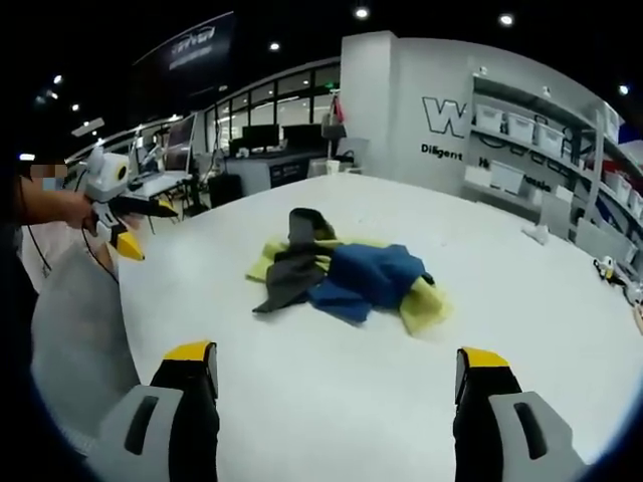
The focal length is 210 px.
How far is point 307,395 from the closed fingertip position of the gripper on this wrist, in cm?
11.7

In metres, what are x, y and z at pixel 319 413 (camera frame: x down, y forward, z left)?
(0.161, 0.167, 0.013)

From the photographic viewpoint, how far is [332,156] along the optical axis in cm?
255.4

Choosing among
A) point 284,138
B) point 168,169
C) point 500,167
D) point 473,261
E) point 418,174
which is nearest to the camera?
point 473,261

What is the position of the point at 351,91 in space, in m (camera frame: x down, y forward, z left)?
(-2.032, 2.144, -0.227)

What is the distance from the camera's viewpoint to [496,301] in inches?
11.56

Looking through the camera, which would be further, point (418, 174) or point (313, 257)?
point (418, 174)

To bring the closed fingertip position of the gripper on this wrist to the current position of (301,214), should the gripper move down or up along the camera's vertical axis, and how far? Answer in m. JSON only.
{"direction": "up", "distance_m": 0.131}

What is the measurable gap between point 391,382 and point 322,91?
409.5cm

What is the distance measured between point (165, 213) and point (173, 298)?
0.15 metres

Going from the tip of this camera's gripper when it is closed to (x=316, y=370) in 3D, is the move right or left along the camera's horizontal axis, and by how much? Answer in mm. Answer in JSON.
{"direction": "left", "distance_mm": 29}

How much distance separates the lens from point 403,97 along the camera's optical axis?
2.04 metres

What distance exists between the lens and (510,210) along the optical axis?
1.75m

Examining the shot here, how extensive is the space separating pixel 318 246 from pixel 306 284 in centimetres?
8.6

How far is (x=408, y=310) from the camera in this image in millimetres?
274

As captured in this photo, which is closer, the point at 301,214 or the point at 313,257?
the point at 313,257

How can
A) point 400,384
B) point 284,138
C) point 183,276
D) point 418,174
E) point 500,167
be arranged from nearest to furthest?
point 400,384 < point 183,276 < point 500,167 < point 418,174 < point 284,138

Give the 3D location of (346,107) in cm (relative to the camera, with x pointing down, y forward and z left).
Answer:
(-184.2, 227.7, -16.5)

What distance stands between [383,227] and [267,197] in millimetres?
458

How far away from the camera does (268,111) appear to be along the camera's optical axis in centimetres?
379.3

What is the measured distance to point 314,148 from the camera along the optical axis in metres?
2.79

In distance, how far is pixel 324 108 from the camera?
3137mm

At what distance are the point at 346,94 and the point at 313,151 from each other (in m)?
0.90

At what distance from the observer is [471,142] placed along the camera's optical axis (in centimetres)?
183.5

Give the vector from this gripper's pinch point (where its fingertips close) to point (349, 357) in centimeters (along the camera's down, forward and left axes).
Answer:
(7.0, 10.1, -0.7)

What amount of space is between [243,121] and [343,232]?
18.008ft

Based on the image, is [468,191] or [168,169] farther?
[468,191]
